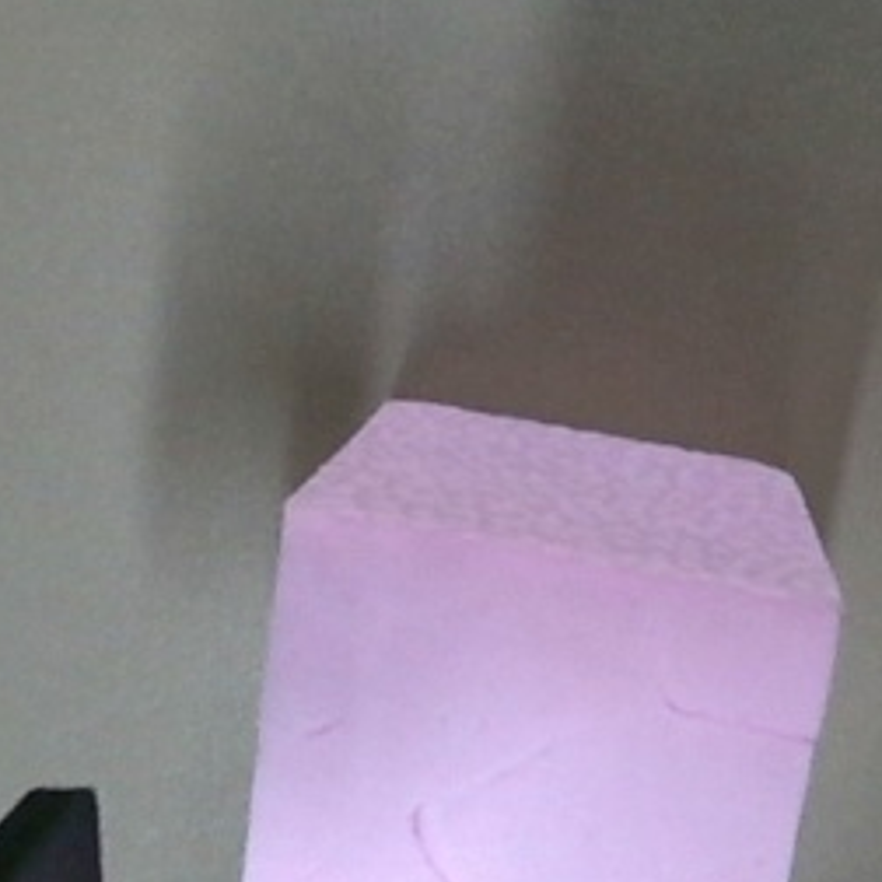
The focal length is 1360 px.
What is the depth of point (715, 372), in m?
0.20
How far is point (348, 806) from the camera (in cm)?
14.9
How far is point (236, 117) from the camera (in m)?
0.19
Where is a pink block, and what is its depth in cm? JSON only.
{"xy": [554, 642], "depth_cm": 14.5}
